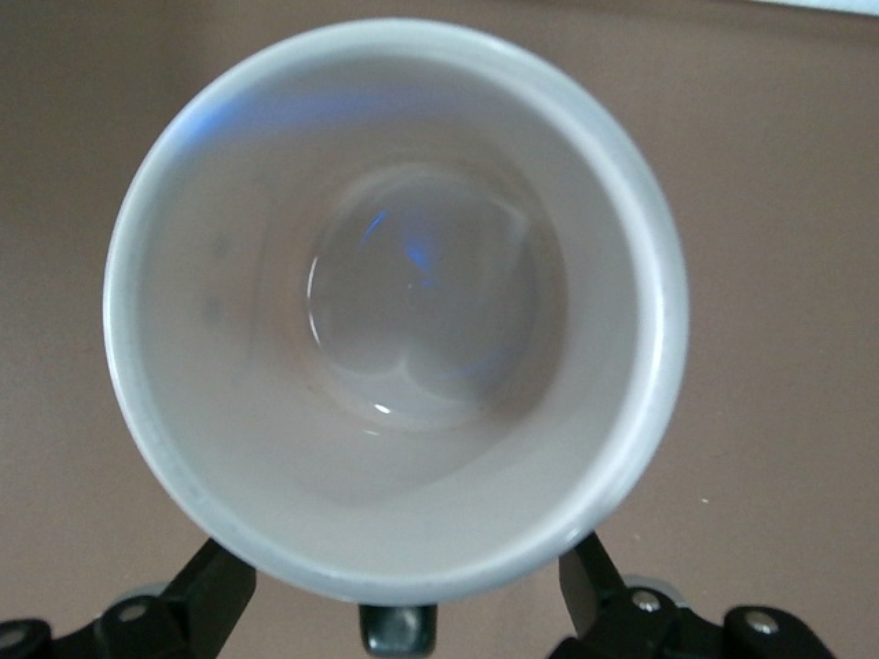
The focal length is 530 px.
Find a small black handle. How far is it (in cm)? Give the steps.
Location: (398, 628)
Endpoints: (360, 631), (435, 632)
Apparent size = √((435 − 360)² + (632 − 631)²) = 75 px
Physical size ≈ 1.6 cm
Depth = focal length × physical size / apparent size = 530 × 1.6 / 75 = 11.3 cm
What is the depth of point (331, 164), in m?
0.140
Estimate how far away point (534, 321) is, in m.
0.171
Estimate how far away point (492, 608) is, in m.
0.183
